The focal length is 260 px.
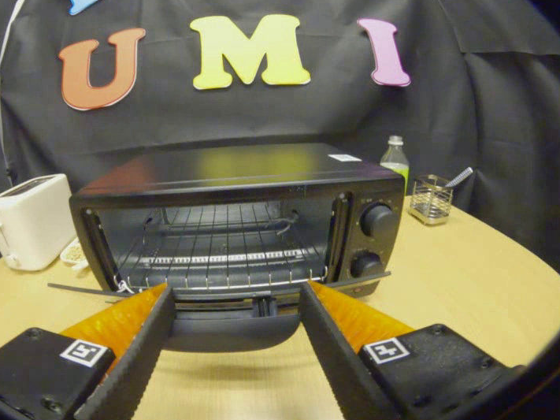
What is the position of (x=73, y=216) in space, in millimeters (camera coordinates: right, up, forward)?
(-191, -10, 185)

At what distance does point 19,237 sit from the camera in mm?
261

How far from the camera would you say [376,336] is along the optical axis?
0.089 metres

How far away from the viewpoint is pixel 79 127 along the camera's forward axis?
555 millimetres

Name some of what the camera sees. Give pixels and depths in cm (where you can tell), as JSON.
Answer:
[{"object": "wire holder", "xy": [430, 201]}, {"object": "black toaster oven", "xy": [239, 217]}, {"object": "round wooden table", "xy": [476, 296]}, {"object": "bottle", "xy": [395, 158], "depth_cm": 44.5}, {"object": "wire rack", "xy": [224, 249]}, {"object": "white slot toaster", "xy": [31, 220], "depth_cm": 28.2}]

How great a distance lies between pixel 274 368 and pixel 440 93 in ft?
3.437

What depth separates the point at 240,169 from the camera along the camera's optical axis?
0.845 ft

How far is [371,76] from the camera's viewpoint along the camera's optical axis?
2.219ft

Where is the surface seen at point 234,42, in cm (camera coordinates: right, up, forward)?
(-11.1, 56.6, 59.7)

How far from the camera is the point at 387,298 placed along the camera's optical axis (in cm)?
31.4

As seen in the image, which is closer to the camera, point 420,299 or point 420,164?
point 420,299

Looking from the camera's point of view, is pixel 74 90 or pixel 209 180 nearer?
pixel 209 180

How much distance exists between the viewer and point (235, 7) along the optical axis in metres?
0.558

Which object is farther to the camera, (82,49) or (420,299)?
(82,49)

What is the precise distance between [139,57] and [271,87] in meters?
0.413

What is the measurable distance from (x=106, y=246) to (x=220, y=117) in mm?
560

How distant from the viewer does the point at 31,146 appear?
51.4 cm

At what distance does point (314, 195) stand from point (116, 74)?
733 millimetres
